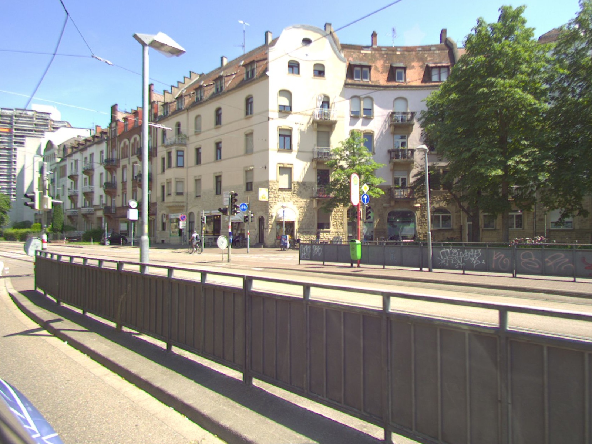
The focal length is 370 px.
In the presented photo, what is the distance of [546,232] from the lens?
3213 centimetres

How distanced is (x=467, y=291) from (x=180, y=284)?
858 centimetres

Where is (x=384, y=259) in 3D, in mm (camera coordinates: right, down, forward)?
(3209, 1330, 13233)

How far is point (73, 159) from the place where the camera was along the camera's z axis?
228 feet

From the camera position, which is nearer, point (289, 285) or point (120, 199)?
point (289, 285)

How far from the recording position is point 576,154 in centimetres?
1560

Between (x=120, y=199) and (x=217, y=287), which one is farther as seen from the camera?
(x=120, y=199)

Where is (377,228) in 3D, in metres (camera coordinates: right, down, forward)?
(7.77, 0.62, 34.64)

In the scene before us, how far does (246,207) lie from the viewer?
2805 centimetres

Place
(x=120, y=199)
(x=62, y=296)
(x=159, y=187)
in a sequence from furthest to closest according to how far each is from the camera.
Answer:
(x=120, y=199) > (x=159, y=187) > (x=62, y=296)

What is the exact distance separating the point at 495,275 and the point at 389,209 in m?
24.3

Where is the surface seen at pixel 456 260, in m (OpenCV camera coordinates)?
(5.04, 1.18, 11.40)

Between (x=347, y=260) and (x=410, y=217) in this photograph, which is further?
(x=410, y=217)

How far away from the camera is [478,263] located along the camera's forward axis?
1095 centimetres

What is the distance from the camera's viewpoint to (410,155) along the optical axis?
34.2m

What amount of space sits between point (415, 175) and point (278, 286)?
88.7ft

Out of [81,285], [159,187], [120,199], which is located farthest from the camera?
[120,199]

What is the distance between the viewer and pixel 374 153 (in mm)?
35013

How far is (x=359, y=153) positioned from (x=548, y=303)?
77.7 feet

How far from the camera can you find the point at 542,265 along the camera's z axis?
9797mm

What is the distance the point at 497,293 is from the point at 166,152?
135 ft

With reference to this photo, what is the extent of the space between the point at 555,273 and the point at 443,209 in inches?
1016

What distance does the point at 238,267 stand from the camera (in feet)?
59.9
